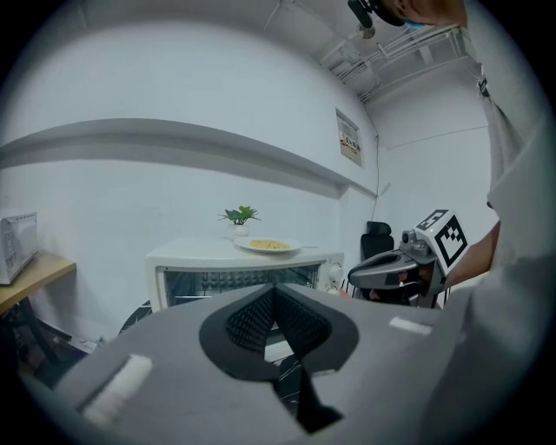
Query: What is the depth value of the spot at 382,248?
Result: 1.196 meters
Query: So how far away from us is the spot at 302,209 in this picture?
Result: 0.970 meters
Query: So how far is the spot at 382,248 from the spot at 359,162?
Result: 0.965 meters
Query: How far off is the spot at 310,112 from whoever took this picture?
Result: 0.830 meters
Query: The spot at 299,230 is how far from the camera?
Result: 0.954 meters
